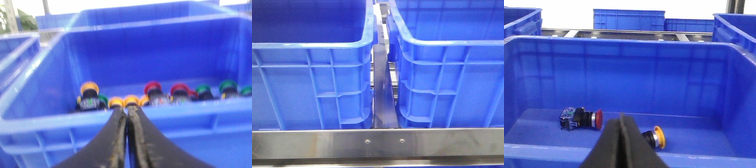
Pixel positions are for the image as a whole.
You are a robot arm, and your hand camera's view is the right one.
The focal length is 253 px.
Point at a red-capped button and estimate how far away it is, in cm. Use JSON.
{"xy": [581, 119], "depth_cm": 48.0}
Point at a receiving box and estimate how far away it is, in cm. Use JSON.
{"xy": [565, 151], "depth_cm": 19.7}
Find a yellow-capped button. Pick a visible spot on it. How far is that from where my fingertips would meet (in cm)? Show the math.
Where the fingertips would meet: at (621, 137), depth ≈ 11.7 cm
Yellow-capped button: at (654, 138), depth ≈ 42.5 cm
Forward = object depth - fingertip depth = 42.5 - 11.7 = 30.8 cm
Right of the fingertips ≈ 6.3 cm
Down from the fingertips ≈ 8.7 cm
Total distance = √(forward² + right² + down²) = √(30.8² + 6.3² + 8.7²) = 32.6 cm
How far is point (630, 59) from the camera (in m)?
0.489
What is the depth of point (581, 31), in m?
1.176
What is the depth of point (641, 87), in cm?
50.9
